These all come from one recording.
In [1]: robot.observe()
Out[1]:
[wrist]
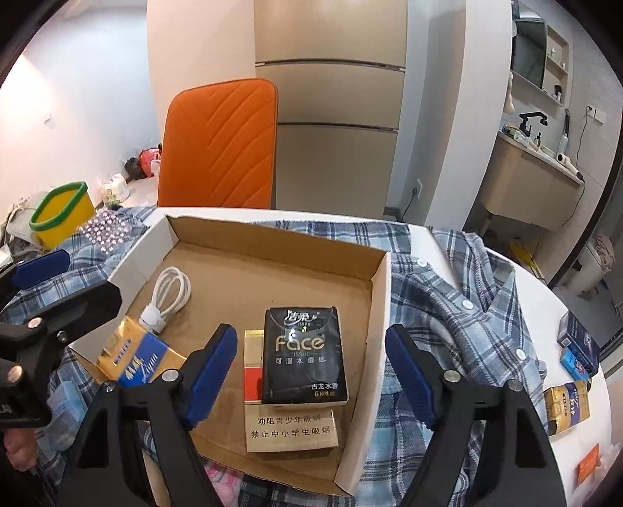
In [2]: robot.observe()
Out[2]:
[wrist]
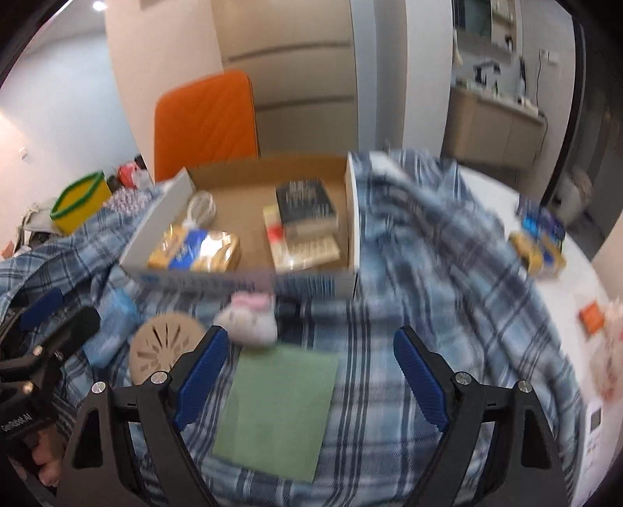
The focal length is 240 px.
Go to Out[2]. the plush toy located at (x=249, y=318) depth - 0.155 metres.
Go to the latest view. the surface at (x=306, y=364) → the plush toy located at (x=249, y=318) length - 0.051 metres.
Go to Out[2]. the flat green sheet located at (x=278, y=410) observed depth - 0.134 metres.
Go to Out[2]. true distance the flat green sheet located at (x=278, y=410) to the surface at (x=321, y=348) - 0.057 metres.
